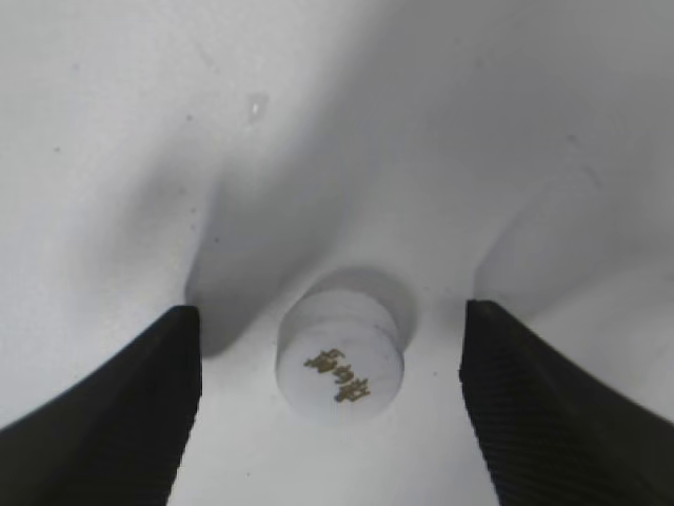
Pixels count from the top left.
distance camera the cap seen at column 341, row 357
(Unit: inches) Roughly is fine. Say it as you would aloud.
Four inches
